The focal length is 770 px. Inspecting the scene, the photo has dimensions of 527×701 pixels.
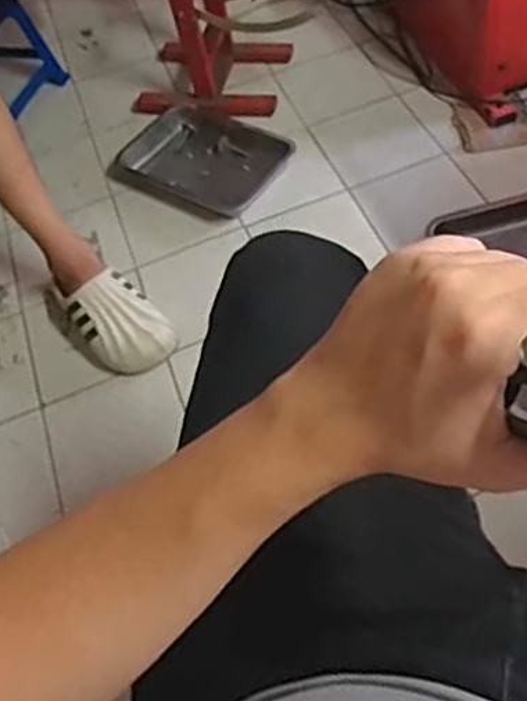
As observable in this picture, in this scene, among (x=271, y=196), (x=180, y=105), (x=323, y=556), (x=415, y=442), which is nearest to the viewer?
(x=415, y=442)

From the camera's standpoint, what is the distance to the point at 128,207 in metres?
1.390

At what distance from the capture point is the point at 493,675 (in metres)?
0.385

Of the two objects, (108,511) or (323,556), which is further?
(323,556)

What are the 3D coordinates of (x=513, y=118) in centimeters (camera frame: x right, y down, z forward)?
(45.4, -42.0, 132.8)

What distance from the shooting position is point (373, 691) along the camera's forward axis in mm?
371

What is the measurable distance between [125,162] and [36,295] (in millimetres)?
298

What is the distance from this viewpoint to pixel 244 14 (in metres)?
1.602

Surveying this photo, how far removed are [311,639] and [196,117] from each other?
118.7cm

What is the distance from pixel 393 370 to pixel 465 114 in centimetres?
122.9

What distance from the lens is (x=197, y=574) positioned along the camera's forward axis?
1.085ft

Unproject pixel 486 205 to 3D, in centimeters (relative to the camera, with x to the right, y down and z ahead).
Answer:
(36.8, -23.9, 122.9)

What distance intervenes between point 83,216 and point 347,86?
0.560 metres

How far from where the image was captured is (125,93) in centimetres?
156.0

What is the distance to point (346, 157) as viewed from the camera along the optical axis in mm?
1361

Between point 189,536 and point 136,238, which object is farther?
point 136,238

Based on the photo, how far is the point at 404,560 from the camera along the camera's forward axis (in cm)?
45.2

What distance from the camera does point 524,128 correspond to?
133.0 cm

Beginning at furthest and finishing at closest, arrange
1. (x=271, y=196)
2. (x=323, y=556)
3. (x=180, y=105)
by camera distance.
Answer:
1. (x=180, y=105)
2. (x=271, y=196)
3. (x=323, y=556)

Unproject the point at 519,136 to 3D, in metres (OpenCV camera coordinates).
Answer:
(0.461, -0.385, 1.322)

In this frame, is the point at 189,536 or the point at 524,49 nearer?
the point at 189,536

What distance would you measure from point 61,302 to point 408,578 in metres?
0.869

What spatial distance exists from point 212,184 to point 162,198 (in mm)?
94
